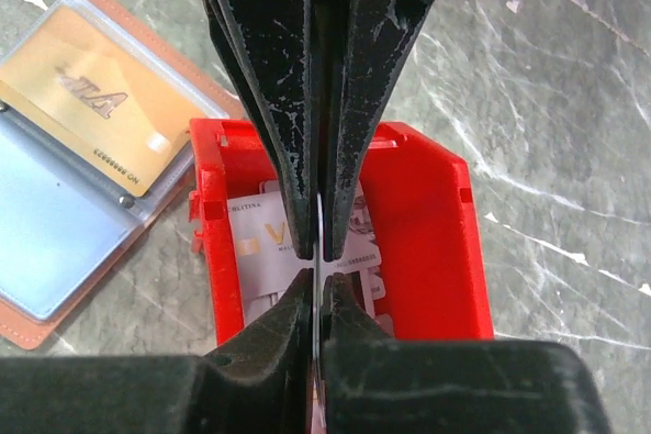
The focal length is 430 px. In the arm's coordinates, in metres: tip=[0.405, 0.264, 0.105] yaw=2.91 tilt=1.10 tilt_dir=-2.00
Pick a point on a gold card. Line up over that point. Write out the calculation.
Gold card: pixel (69, 79)
Going straight down, the gripper lands at: (272, 287)
Gap right in the picture ≈ -0.106 m
Gap up in the picture ≈ 0.096 m
Picture right, in the arm's axes = (cos(yaw), sin(yaw)) = (cos(2.91), sin(2.91)) = (-0.973, 0.230)
Picture up, in the arm's axes = (-sin(yaw), cos(yaw)) = (-0.230, -0.973)
Move = gap right × picture right + gap up × picture up = -0.106 × (-0.973, 0.230) + 0.096 × (-0.230, -0.973) = (0.081, -0.118) m
New position = tip + move = (0.405, 0.264) + (0.081, -0.118) = (0.486, 0.146) m
Length of the move = √(0.081² + (-0.118)²) = 0.143 m
Lined up before moving (within 0.02 m)? 0.143 ≥ 0.02, so no
